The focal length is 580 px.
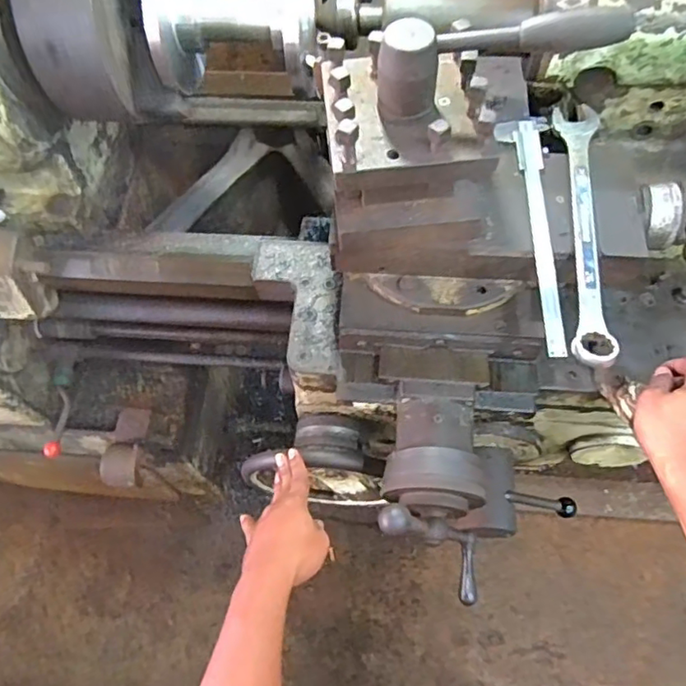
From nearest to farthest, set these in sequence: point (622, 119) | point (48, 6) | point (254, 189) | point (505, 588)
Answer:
point (48, 6) < point (622, 119) < point (254, 189) < point (505, 588)

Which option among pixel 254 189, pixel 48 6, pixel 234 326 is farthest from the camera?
pixel 254 189

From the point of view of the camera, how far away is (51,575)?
1.466 metres

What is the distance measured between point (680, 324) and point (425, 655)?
3.275 ft

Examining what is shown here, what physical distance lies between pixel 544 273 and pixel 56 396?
2.946 ft

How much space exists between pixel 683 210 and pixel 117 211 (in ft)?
2.548

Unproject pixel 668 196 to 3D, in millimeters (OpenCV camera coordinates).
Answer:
(329, -147, 590)

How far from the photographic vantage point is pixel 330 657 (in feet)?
4.380

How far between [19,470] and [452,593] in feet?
3.426

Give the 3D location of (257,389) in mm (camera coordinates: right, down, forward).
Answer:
(-213, 115, 1447)

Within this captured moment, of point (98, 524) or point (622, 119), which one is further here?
point (98, 524)

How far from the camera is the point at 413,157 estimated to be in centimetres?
49.5

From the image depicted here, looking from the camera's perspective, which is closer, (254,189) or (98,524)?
(254,189)

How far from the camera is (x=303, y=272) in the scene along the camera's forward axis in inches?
28.46

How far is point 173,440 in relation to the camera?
3.657 feet

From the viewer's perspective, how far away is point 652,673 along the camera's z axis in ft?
4.195

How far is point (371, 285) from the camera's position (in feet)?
2.100

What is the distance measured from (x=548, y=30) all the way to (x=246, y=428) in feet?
3.963

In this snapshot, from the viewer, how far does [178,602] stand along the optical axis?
1.404 meters

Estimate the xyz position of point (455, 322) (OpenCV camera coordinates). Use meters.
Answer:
(0.122, -0.023, 0.634)

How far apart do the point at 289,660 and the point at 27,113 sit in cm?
123.0

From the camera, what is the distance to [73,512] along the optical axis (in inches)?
58.87
